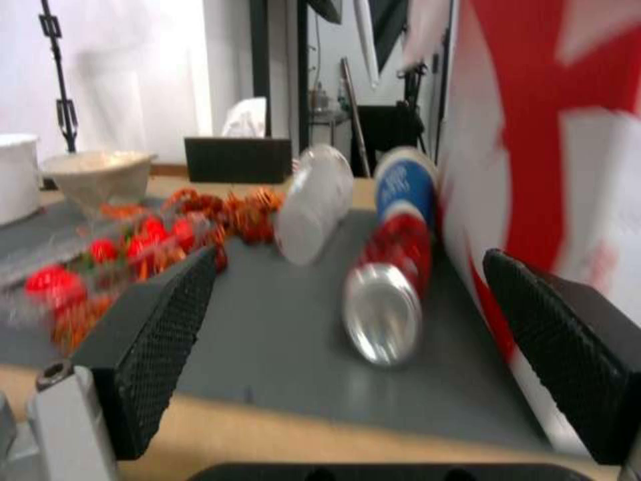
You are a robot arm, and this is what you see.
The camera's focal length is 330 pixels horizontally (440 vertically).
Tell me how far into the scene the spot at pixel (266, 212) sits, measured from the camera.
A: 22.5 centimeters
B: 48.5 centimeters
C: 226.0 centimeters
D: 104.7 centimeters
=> B
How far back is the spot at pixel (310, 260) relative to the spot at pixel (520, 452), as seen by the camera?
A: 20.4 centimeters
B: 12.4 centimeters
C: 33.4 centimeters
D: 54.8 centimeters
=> A
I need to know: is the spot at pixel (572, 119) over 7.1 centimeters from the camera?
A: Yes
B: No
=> A
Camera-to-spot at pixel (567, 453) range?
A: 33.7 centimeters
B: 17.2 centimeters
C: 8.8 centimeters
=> B
